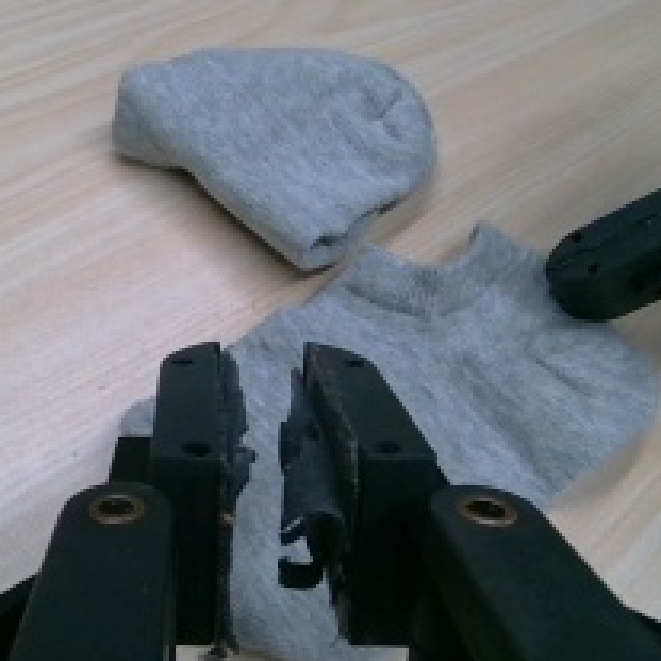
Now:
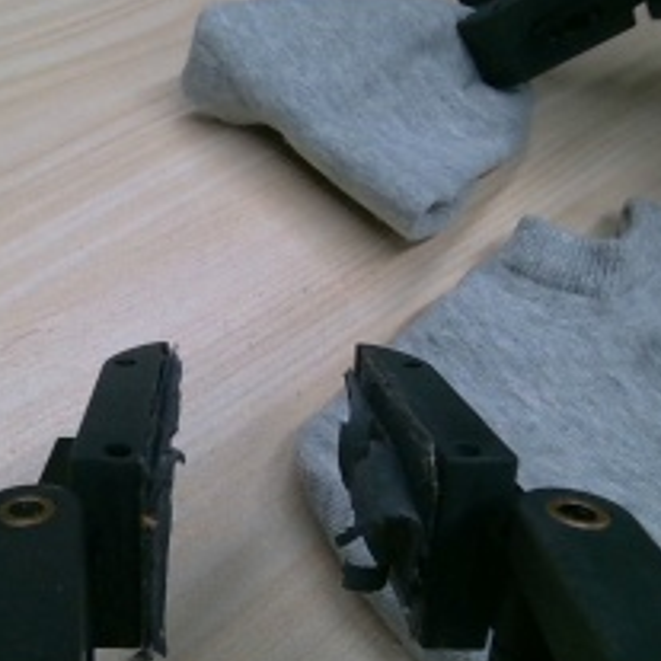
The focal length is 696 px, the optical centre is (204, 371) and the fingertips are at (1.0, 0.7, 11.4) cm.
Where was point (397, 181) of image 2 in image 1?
[288, 218]
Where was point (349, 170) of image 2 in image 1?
[249, 209]
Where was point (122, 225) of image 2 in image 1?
[56, 255]
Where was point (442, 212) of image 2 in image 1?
[339, 244]
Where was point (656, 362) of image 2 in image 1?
[466, 376]
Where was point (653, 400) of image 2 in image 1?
[461, 410]
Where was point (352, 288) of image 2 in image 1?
[260, 313]
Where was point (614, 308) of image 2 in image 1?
[437, 326]
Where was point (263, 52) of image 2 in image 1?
[178, 107]
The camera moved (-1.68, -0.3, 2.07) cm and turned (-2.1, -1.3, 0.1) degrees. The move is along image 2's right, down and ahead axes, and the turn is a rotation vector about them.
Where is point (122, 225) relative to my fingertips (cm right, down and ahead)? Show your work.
Same point in image 1: (56, 255)
Lens distortion: small
Corrected for the turn = (56, 255) rotated by (2.1, 1.3, -0.1) degrees = (71, 229)
Disparity in x = 71 - 122 = -51 px
Pixels from centre = 71 - 204 = -133 px
Depth = (focal length * move right - pixels from centre * move ahead) / disparity = (696 * (-1.68) - (-133) * 2.07) / (-51) = (-1169.28 - (-275.31)) / (-51) = -893.97 / (-51) = 17.5 cm
Right of the camera = (x - centre x) * depth / focal length = (122 - 204) * 17.5 / 696 = -2.1 cm
Down from the camera = (y - centre y) * depth / focal length = (225 - 371) * 17.5 / 696 = -3.7 cm
From the fingertips = (right, down, depth) - fingertips = (-2.1, -3.7, 17.5) - (1.0, 0.7, 11.4) = (-3.1, -4.4, 6.1) cm
Between the fingers? no
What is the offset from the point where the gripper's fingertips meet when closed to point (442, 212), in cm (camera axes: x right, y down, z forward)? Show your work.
Same point in image 1: (339, 244)
Lens distortion: small
Corrected for the turn = (339, 244) rotated by (2.1, 1.3, -0.1) degrees = (356, 217)
Disparity in x = 356 - 442 = -86 px
Pixels from centre = 356 - 204 = 152 px
Depth = (focal length * move right - pixels from centre * move ahead) / disparity = (696 * (-1.68) - 152 * 2.07) / (-86) = (-1169.28 - 314.64) / (-86) = -1483.92 / (-86) = 17.3 cm
Right of the camera = (x - centre x) * depth / focal length = (442 - 204) * 17.3 / 696 = 5.9 cm
Down from the camera = (y - centre y) * depth / focal length = (212 - 371) * 17.3 / 696 = -4.0 cm
From the fingertips = (right, down, depth) - fingertips = (5.9, -4.0, 17.3) - (1.0, 0.7, 11.4) = (4.9, -4.7, 5.9) cm
Between the fingers? no
